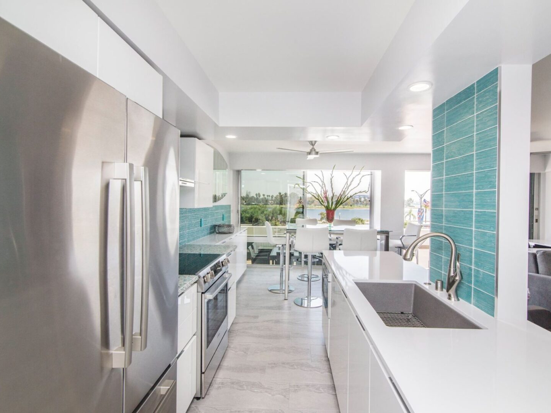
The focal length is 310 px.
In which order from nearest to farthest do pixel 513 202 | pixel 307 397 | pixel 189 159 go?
pixel 513 202
pixel 307 397
pixel 189 159

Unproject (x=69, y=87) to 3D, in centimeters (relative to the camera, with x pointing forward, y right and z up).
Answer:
(82, -55, 32)

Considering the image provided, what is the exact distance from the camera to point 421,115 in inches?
96.3

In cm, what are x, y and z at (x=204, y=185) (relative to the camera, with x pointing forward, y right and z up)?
(363, -84, 25)

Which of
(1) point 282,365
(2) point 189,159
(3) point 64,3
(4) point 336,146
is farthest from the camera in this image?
(4) point 336,146

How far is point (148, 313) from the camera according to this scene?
1193mm

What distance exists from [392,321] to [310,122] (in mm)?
1841

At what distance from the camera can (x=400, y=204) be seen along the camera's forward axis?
6.04 meters

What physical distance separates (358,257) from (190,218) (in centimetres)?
221

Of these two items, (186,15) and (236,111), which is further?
(236,111)

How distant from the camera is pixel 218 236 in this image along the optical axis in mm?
4662

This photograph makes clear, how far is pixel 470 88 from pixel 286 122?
5.08ft

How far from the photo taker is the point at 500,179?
1.44 m

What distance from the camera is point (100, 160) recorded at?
3.04ft

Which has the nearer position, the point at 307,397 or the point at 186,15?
the point at 186,15

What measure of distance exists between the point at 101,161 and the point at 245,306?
3369 millimetres

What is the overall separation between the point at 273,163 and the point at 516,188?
498cm

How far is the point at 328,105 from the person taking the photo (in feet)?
9.44

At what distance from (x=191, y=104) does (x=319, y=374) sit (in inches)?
91.8

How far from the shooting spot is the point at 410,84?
1.74 metres

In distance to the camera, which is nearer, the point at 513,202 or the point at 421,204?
the point at 513,202

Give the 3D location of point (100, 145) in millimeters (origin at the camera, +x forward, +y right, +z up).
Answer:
(932, -531, 187)

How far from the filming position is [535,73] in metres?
2.04
